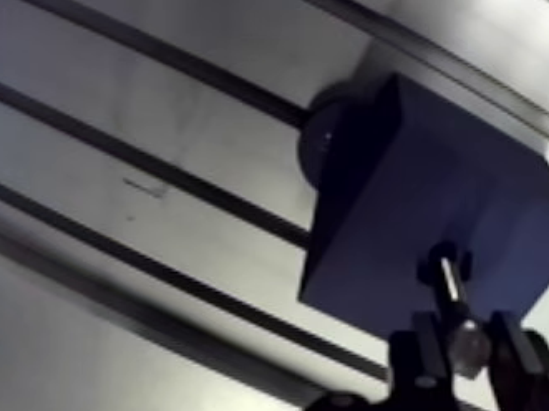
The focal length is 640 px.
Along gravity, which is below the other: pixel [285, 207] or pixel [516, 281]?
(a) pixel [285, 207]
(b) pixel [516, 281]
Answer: a
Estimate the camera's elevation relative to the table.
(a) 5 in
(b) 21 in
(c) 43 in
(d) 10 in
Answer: d
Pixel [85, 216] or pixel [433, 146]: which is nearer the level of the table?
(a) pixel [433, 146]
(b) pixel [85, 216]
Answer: b
